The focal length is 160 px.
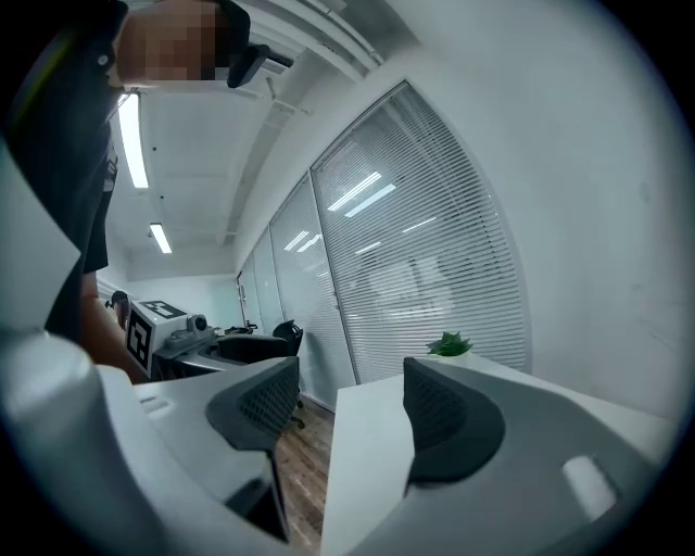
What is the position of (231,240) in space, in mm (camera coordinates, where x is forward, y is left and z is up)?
(4189, 3387, 1071)

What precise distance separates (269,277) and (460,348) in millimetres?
2415

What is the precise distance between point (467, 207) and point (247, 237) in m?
3.61

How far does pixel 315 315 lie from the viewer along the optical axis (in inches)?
59.21

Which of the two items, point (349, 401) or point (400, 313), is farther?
point (400, 313)

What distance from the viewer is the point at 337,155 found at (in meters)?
1.16

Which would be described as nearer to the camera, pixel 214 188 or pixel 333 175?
pixel 333 175

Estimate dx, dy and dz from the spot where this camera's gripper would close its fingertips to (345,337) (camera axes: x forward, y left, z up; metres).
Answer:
(1.117, 0.004, -0.412)

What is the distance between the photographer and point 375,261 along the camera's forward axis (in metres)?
1.01

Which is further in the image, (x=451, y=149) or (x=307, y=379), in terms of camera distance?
(x=307, y=379)

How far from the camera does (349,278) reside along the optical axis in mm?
1181

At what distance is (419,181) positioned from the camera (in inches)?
29.96

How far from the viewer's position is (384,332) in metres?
1.00

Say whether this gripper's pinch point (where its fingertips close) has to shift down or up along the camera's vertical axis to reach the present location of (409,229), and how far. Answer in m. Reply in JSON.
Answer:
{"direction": "up", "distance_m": 0.309}

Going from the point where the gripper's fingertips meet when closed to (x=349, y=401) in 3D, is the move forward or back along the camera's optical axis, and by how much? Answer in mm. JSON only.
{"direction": "forward", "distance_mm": 413}

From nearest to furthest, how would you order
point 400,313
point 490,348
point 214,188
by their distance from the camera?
point 490,348 → point 400,313 → point 214,188

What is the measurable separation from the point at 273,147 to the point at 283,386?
310.2 centimetres

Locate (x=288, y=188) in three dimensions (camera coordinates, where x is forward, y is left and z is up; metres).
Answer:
(1.703, 0.680, 1.023)

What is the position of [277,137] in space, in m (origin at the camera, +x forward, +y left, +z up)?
(1.922, 1.052, 2.106)

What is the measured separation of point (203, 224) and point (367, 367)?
457.2 centimetres

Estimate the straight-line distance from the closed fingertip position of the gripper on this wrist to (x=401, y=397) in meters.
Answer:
0.54

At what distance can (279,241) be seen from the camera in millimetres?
1978

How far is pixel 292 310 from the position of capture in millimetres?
1846

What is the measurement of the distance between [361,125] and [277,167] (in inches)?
58.06

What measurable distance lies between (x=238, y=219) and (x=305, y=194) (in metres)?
3.12

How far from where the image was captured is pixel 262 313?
9.058 feet

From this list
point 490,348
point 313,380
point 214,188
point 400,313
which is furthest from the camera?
point 214,188
